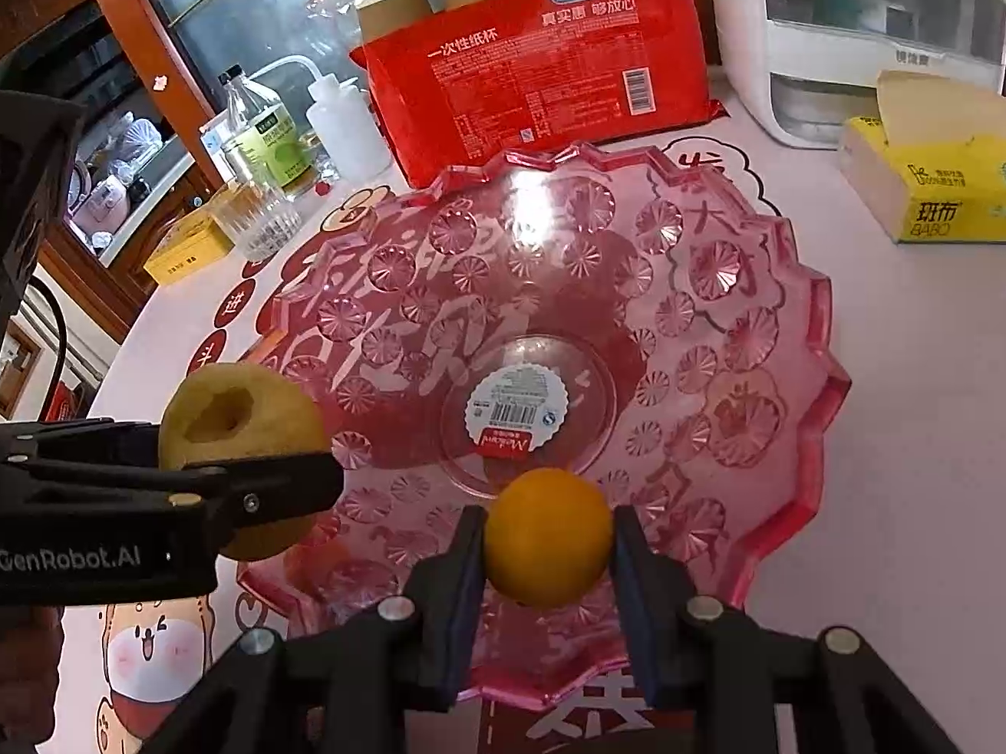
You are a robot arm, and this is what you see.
The small orange seen at (552, 521) has a width of 30 millimetres.
The yellow tissue box seen at (193, 241) has a depth from the camera of 446 millimetres.
From the look of it, the small orange seen at (552, 521) is 104 millimetres from the camera.
